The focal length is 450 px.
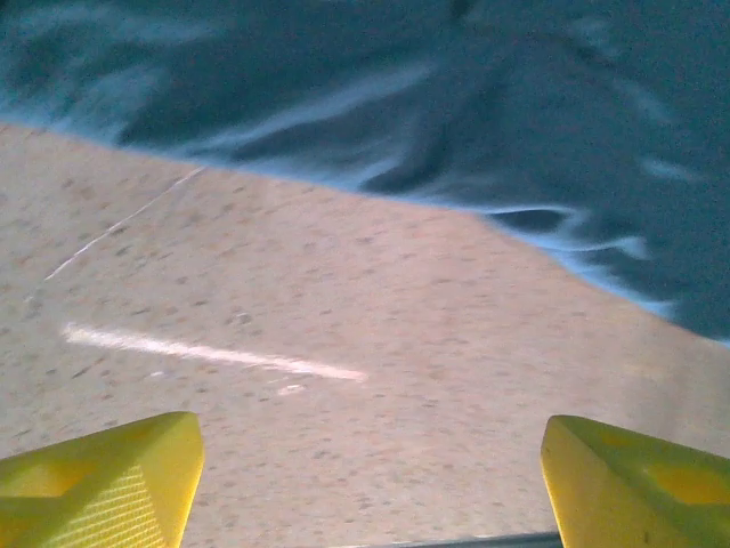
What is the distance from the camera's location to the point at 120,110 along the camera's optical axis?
15.6cm

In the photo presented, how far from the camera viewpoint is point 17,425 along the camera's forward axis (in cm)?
18.0

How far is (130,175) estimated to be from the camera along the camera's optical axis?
169 mm

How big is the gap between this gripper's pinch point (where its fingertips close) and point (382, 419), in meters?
0.176

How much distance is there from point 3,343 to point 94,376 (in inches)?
1.35

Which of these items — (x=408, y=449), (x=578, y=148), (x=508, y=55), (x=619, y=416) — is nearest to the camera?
(x=508, y=55)

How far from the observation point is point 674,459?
0.230 ft

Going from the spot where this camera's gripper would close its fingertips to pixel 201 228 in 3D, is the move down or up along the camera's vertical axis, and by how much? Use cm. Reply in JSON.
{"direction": "up", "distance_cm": 5.3}

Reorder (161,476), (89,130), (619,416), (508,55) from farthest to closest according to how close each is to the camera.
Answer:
(619,416)
(508,55)
(89,130)
(161,476)

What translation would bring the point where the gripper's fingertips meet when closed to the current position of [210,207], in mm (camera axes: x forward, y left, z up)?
(91, 66, 62)

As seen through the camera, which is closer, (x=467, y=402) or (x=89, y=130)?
(x=89, y=130)

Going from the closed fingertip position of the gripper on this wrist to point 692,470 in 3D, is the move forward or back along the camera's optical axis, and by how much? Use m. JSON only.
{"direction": "back", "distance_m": 0.024}

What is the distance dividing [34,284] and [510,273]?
23.5 cm

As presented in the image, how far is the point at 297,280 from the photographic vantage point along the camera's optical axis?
0.692 ft

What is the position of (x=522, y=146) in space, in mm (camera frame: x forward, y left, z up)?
(236, -84, 67)

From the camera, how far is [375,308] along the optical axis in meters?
0.234

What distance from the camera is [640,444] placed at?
75mm

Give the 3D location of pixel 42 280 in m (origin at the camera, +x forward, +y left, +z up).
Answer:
(0.168, 0.123, -0.003)

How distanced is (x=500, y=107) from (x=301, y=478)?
0.227m

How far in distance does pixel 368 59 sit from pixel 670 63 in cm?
20.0

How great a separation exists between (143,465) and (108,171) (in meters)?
0.131

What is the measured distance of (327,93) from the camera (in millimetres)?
185

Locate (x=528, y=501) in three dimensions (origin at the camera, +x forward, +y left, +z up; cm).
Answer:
(35.3, -13.2, -18.3)

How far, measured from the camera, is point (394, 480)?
28.2 centimetres

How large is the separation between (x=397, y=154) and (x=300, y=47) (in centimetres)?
6.1

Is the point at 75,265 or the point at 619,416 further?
the point at 619,416

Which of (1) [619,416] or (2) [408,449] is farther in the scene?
(1) [619,416]
